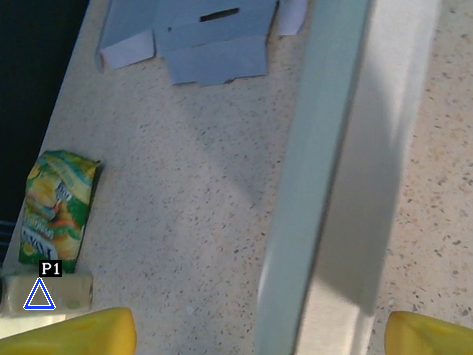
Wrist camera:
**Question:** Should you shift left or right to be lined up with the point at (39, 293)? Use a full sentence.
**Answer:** The lateral correction needed for the point at (39, 293) is to the left.

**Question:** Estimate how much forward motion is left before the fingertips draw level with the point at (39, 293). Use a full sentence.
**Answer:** Only counting the approach direction, the point at (39, 293) is forward of the fingertip plane by 0.196 metres.

